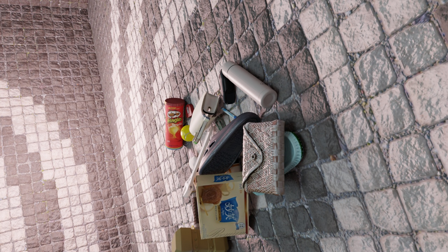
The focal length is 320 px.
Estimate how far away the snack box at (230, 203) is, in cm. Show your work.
Opposite edges: (221, 173), (221, 237)
True size across the view: about 19.3 cm
Size in the image = 237 - 173 = 64 px
Distance from the camera = focal length * true size / size in the image = 320 * 19.3 / 64 = 96.5 cm
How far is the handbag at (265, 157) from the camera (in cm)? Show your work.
Opposite edges: (266, 121), (265, 194)
True size across the view: about 18.2 cm
Size in the image = sqrt((266 - 265)^2 + (194 - 121)^2) = 73 px
Distance from the camera = focal length * true size / size in the image = 320 * 18.2 / 73 = 79.8 cm
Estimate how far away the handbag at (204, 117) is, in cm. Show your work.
Opposite edges: (218, 95), (194, 143)
True size across the view: about 18.2 cm
Size in the image = sqrt((218 - 194)^2 + (143 - 95)^2) = 54 px
Distance from the camera = focal length * true size / size in the image = 320 * 18.2 / 54 = 107.9 cm
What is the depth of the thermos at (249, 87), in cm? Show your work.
Opposite edges: (223, 64), (274, 103)
True size across the view: about 18.3 cm
Size in the image = sqrt((274 - 223)^2 + (103 - 64)^2) = 64 px
Distance from the camera = focal length * true size / size in the image = 320 * 18.3 / 64 = 91.5 cm
